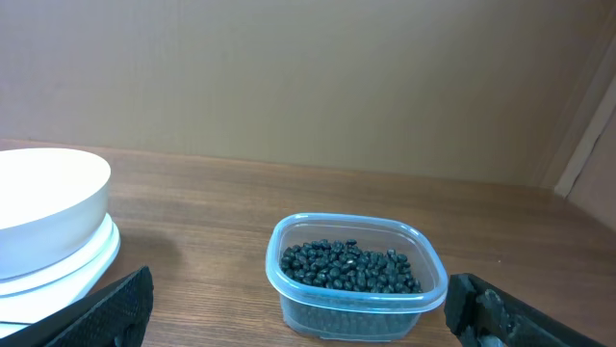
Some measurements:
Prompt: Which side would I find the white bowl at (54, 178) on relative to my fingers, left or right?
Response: For the white bowl at (54, 178), it's left.

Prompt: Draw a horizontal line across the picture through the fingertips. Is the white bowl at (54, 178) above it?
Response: Yes.

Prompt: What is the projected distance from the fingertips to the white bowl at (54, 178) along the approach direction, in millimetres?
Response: Approximately 247 millimeters.

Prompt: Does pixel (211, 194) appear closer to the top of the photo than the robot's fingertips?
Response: Yes.

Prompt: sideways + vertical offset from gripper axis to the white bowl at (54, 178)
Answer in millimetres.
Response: You'd move 290 millimeters left and 83 millimeters down.

